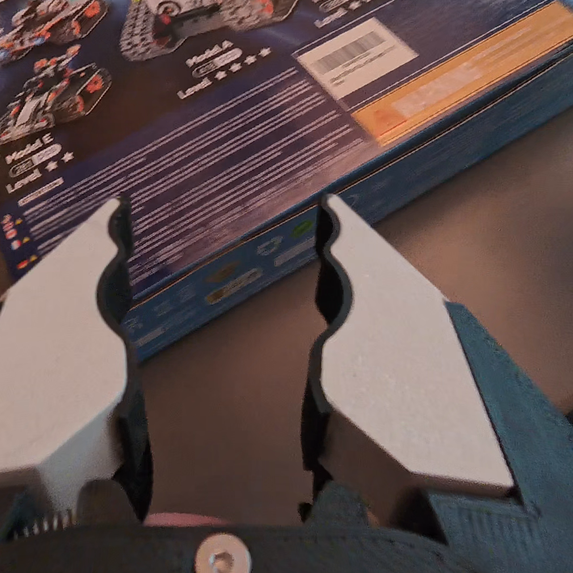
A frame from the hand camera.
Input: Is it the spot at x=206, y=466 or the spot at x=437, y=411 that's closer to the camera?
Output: Out of the spot at x=206, y=466 and the spot at x=437, y=411, closest to the camera is the spot at x=437, y=411.
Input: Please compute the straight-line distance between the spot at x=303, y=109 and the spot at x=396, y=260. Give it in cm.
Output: A straight line from the spot at x=303, y=109 to the spot at x=396, y=260 would be 10.4 cm long.
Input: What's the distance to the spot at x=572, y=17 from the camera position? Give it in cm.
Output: The z-distance from the camera to the spot at x=572, y=17 is 20.0 cm.
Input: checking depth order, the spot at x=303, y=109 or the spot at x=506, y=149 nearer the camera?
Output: Comparing the spot at x=303, y=109 with the spot at x=506, y=149, the nearer to the camera is the spot at x=303, y=109.
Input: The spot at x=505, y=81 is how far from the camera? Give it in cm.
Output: The camera's distance to the spot at x=505, y=81 comes out to 18.9 cm.
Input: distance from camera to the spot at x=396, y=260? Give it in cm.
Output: The distance between the lens and the spot at x=396, y=260 is 10.8 cm.
